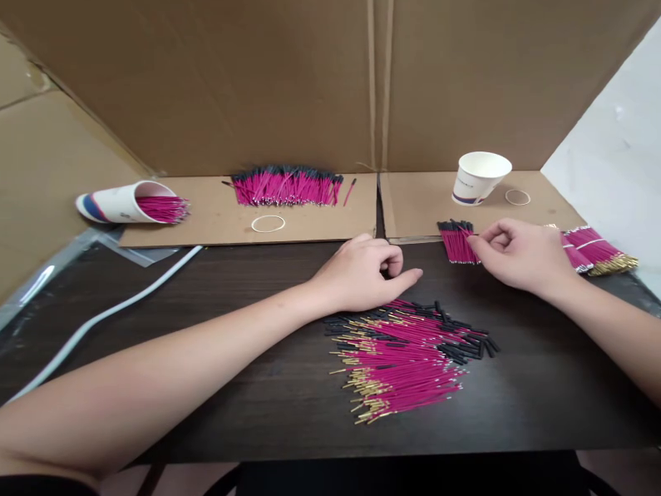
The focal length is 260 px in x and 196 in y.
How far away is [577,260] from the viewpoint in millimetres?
281

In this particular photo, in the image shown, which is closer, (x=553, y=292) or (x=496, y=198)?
(x=553, y=292)

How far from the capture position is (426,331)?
278mm

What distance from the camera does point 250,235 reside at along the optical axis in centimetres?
41.6

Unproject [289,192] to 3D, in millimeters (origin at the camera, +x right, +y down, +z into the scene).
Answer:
(-61, -113, 445)

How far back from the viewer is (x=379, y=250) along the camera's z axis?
30.0 centimetres

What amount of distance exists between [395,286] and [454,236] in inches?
6.41

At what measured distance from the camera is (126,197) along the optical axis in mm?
405

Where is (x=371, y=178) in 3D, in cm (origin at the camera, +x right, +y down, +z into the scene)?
(7.4, -16.2, 47.6)

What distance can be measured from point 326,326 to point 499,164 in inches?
14.58

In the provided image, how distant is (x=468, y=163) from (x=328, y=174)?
0.231m

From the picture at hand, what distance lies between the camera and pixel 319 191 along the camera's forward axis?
45.6 cm

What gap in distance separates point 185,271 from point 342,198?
26.5cm

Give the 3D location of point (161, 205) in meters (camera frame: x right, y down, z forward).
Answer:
(-0.239, -0.080, 0.452)

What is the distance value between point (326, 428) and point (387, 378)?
0.248 ft

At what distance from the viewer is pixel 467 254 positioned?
1.136 feet

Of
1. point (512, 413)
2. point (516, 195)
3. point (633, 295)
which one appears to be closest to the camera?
point (512, 413)

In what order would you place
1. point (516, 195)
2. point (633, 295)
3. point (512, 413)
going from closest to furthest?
point (512, 413)
point (633, 295)
point (516, 195)

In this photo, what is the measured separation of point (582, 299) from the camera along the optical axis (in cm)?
21.4

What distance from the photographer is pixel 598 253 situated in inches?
11.13

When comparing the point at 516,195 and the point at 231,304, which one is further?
the point at 516,195

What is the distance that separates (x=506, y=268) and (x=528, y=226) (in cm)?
6.7

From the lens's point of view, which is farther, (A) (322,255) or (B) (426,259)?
(A) (322,255)
